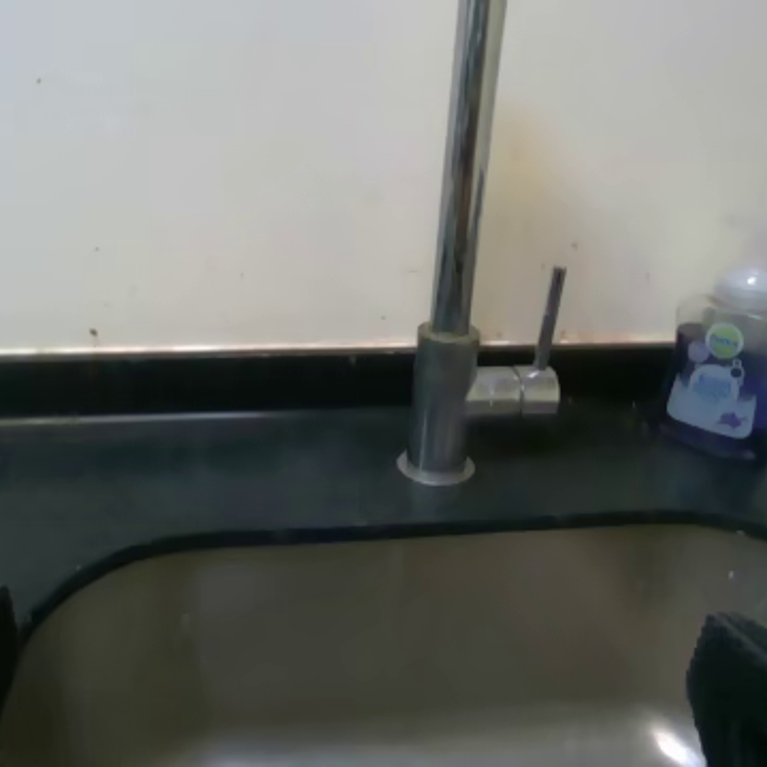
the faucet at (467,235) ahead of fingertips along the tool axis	31 cm
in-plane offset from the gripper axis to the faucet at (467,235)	right: 6 cm, down: 3 cm
